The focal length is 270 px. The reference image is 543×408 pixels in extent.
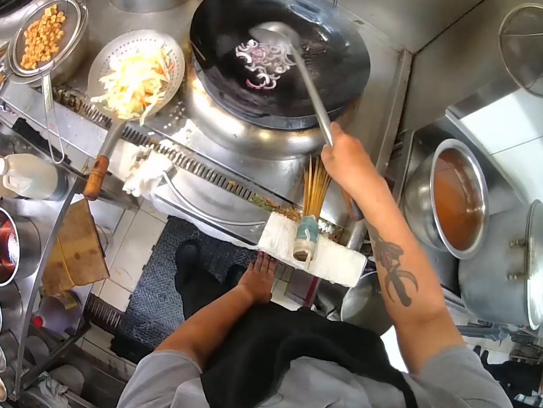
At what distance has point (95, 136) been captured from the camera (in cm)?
55.2

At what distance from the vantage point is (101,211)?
99.1 centimetres

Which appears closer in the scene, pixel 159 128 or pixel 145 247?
pixel 159 128

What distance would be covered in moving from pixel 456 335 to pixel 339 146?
1.102 ft

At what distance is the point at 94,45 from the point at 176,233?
0.939 metres

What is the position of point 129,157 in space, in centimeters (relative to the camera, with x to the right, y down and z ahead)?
(-33.5, -10.7, 57.2)

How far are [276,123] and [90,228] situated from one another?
0.695 meters

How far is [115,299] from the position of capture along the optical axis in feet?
3.808

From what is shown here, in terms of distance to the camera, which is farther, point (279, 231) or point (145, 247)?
point (145, 247)

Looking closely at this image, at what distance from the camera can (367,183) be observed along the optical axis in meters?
0.381

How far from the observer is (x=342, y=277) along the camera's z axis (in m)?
0.662

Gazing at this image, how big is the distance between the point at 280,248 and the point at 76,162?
1245 mm

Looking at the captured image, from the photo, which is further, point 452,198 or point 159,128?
point 452,198

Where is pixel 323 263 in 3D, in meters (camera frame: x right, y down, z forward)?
(0.128, 0.148, 0.652)

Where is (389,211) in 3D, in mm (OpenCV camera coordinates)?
(170, 12, 367)

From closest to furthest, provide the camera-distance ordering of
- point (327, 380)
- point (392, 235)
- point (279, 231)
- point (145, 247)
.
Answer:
point (327, 380) < point (392, 235) < point (279, 231) < point (145, 247)

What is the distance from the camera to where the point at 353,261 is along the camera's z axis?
2.218ft

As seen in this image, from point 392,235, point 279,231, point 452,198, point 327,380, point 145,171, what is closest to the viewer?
point 327,380

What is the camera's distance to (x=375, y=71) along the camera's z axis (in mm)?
885

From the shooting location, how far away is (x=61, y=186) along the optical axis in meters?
0.497

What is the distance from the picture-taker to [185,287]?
1.019 metres

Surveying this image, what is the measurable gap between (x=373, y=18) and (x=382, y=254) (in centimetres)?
92.3

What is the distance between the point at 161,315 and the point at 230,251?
0.501 metres
